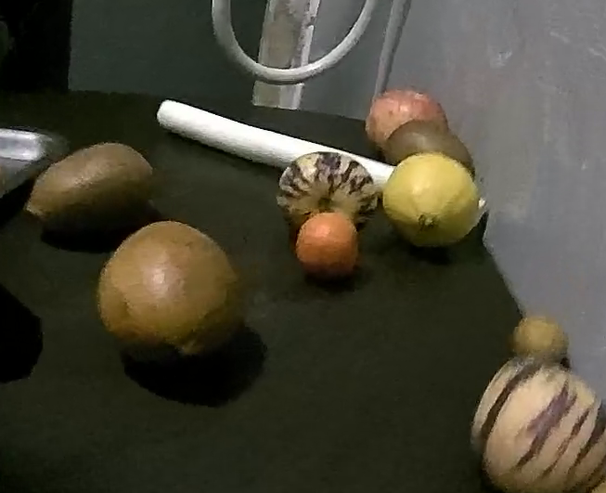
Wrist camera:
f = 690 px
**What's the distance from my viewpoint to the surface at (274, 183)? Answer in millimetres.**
457

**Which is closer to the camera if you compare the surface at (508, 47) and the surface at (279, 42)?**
surface at (508, 47)

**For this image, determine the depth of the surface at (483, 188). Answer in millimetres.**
452

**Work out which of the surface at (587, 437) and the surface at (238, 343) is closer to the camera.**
surface at (587, 437)

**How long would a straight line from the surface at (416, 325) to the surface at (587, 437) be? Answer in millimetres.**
129

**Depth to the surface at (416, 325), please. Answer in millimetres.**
327

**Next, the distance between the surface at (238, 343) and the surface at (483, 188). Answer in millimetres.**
230

